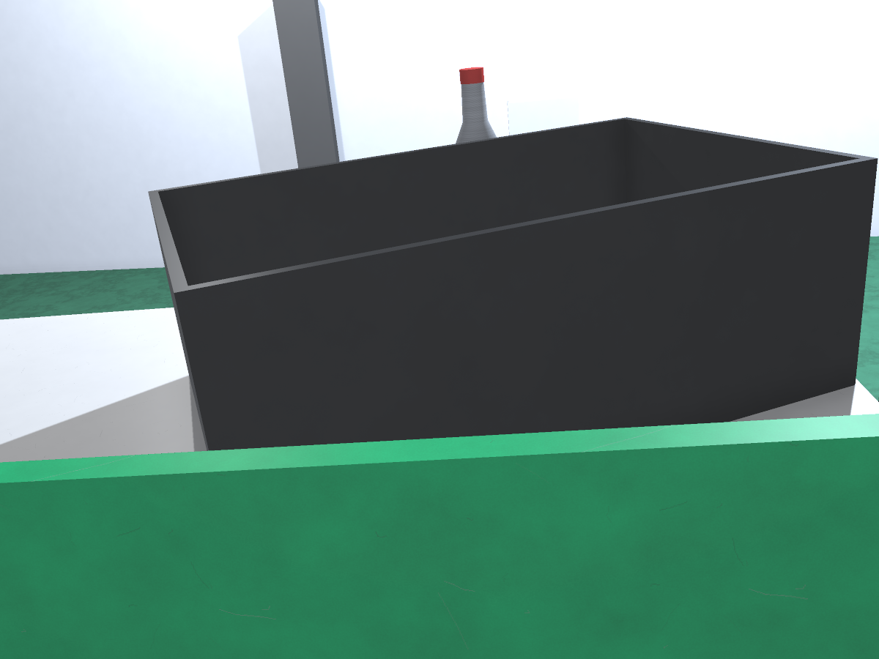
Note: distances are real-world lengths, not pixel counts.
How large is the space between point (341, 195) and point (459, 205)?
150mm

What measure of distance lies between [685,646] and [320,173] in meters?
0.691

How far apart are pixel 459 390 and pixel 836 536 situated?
32.3 cm

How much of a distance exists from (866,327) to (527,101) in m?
1.326

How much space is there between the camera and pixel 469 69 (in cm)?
102.8

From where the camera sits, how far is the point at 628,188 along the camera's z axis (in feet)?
3.603

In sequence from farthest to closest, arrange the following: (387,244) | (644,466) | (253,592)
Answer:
1. (387,244)
2. (253,592)
3. (644,466)

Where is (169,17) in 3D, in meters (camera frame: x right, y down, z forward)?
(-1.058, -1.222, 3.274)

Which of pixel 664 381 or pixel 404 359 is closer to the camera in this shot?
pixel 404 359

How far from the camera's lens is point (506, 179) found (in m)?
1.040

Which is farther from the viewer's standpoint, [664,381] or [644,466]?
[664,381]

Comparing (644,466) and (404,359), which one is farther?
(404,359)

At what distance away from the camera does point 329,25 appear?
3.190 m

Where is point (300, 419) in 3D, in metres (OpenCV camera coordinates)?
(-0.102, 0.066, 0.614)

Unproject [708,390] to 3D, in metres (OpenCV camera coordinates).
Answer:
(0.241, 0.055, 0.746)

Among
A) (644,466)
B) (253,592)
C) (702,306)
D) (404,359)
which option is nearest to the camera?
(644,466)

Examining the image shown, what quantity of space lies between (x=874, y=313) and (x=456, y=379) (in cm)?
224.4

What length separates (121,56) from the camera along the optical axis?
3363 millimetres

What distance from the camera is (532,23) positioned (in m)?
3.074

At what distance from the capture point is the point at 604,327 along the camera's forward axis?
685 millimetres

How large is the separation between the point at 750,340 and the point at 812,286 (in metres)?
0.076

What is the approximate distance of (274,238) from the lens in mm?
961

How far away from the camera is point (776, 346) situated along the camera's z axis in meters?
0.759
